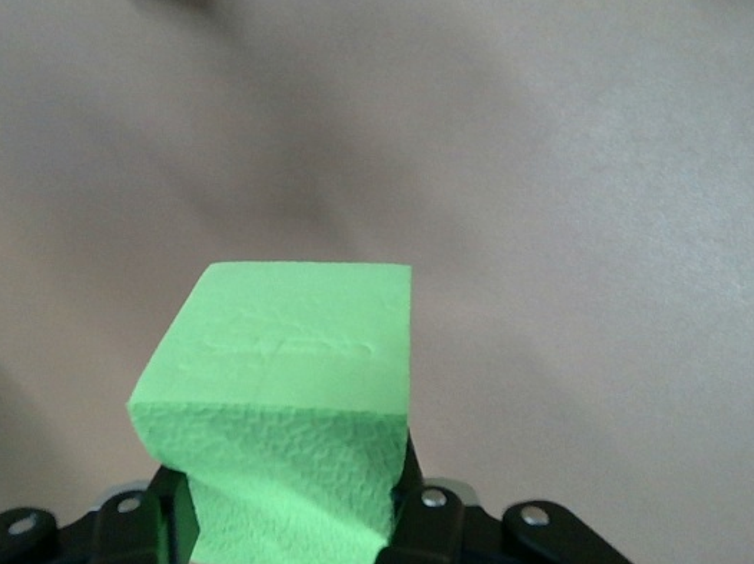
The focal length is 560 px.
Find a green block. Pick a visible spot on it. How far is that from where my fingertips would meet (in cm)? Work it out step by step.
Where the fingertips would meet: at (296, 447), depth ≈ 16.4 cm
Green block: at (270, 394), depth ≈ 11.0 cm
Ahead = object depth - fingertip depth = 11.0 - 16.4 = -5.4 cm
Right of the fingertips ≈ -0.2 cm
Down from the fingertips ≈ -3.0 cm
Straight-line distance = √(ahead² + right² + down²) = √((-5.4)² + (-0.2)² + (-3.0)²) = 6.2 cm
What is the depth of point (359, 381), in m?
0.11
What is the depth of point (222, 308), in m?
0.14
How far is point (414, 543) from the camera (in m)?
0.10
